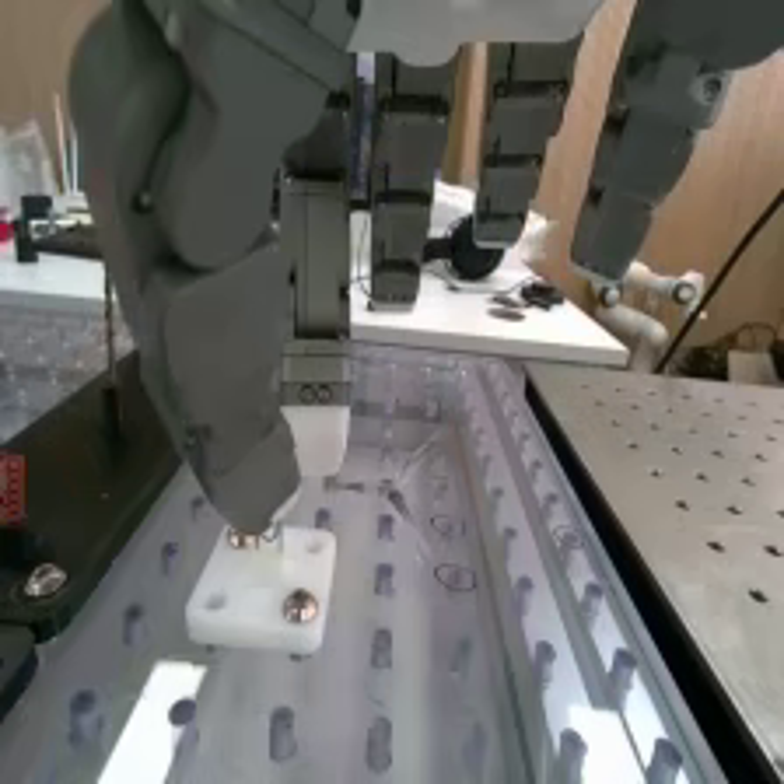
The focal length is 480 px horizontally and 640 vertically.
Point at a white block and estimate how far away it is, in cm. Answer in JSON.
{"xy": [239, 600], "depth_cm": 14.1}
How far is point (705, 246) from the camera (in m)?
2.674
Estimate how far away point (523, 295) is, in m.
0.860
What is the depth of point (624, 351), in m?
0.667
